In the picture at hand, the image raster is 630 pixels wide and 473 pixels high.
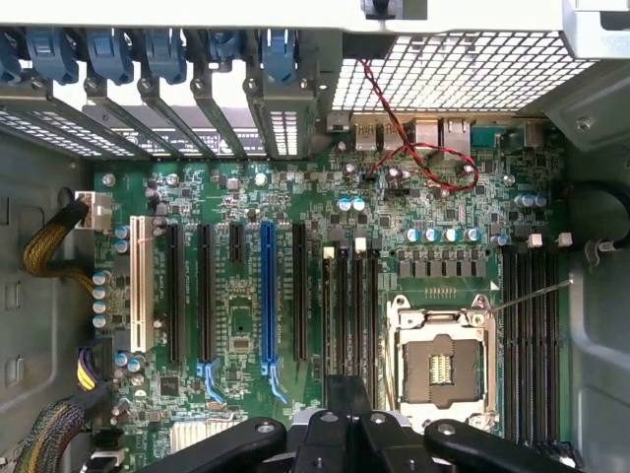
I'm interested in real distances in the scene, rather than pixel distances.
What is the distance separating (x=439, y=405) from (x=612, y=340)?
0.372 ft

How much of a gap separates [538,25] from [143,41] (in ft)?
0.432

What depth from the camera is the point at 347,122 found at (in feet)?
0.771

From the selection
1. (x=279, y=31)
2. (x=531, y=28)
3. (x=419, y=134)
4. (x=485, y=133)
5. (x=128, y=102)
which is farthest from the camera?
(x=485, y=133)

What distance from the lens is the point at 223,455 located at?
82 millimetres

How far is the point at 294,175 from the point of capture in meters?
0.261

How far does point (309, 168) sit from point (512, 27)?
162 millimetres

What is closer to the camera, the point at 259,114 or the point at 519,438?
the point at 259,114

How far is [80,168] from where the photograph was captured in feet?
0.819

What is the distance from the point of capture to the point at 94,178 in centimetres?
25.5

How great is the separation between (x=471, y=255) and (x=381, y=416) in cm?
18.9

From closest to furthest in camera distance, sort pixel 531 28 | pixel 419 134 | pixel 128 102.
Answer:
pixel 531 28
pixel 128 102
pixel 419 134

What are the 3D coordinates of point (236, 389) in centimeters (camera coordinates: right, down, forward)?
(-5.2, 9.9, 25.8)

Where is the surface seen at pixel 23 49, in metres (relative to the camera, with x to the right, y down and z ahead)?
(-0.106, -0.070, 0.140)

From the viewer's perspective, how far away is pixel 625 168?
0.219 metres

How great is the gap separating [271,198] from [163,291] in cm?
9.4

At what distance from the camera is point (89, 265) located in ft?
0.827

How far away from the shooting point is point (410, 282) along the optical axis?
263mm

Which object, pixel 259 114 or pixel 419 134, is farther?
pixel 419 134

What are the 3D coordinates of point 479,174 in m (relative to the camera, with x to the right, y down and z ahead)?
(0.114, -0.046, 0.266)

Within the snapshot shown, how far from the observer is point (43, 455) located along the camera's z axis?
0.569ft

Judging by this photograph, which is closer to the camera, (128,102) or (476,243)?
(128,102)

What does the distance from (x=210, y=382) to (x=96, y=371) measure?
0.067 metres
